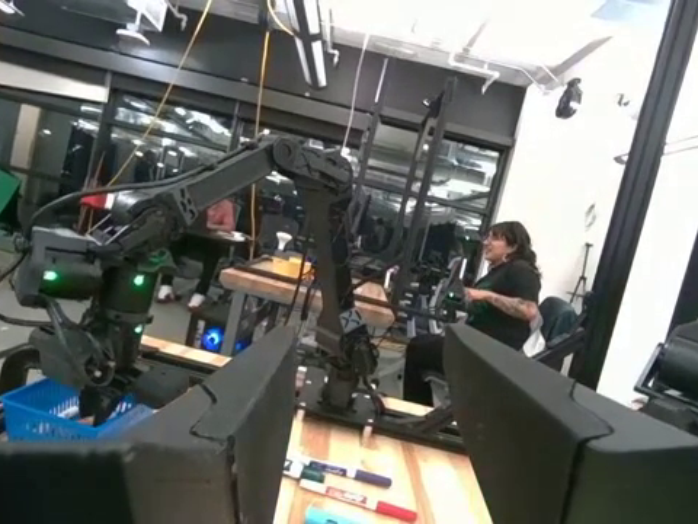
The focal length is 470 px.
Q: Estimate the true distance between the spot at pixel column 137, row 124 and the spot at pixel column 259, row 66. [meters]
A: Estimated: 1.33 m.
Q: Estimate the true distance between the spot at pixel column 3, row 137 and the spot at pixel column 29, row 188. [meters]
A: Estimated: 0.56 m.
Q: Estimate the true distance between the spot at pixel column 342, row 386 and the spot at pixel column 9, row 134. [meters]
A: Estimated: 5.19 m.
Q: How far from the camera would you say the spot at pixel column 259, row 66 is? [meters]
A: Maybe 4.57 m.
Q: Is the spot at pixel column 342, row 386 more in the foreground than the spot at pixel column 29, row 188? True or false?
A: true
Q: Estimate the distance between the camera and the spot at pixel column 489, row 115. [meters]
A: Its depth is about 4.81 m.
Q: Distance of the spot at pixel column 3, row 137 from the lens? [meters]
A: Estimated at 4.46 m.
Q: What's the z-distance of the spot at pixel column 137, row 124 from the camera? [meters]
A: I'd say 4.54 m.
